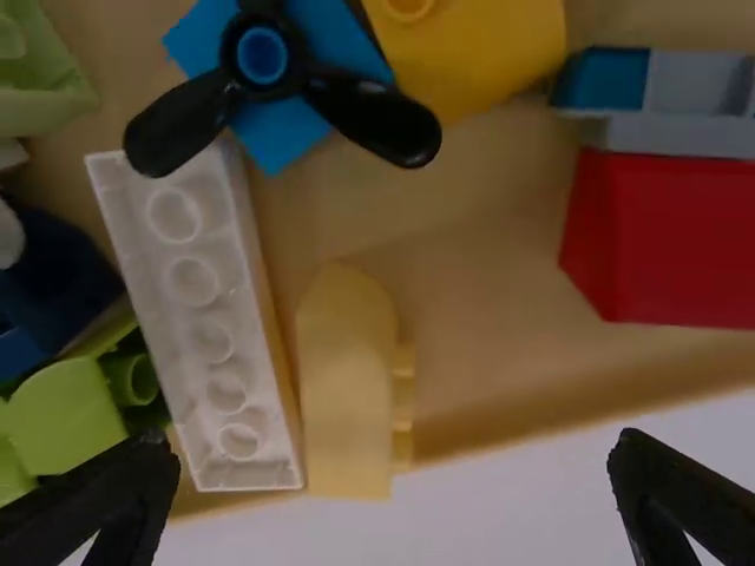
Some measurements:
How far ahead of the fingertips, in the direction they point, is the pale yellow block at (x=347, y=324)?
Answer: Close to 1.2 cm.
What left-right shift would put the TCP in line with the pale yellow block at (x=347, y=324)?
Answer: Roughly 0.9 cm to the left for the pale yellow block at (x=347, y=324).
